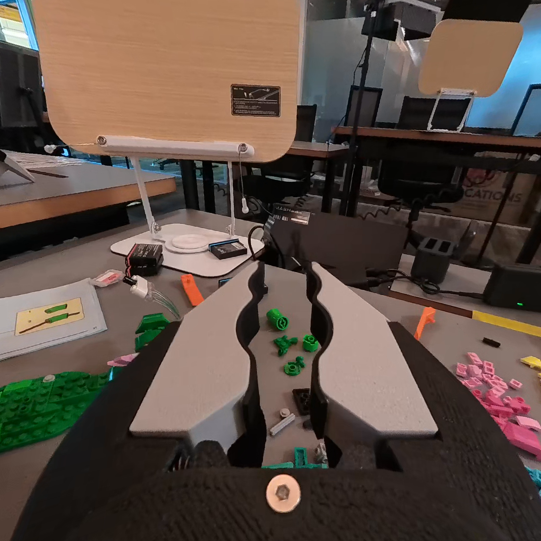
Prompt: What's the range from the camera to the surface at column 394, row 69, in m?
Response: Somewhere near 3.23 metres.

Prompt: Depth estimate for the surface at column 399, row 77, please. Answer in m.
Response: Roughly 3.23 metres from the viewpoint.

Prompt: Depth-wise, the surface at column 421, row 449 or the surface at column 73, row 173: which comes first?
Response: Pretty sure it's the surface at column 421, row 449.

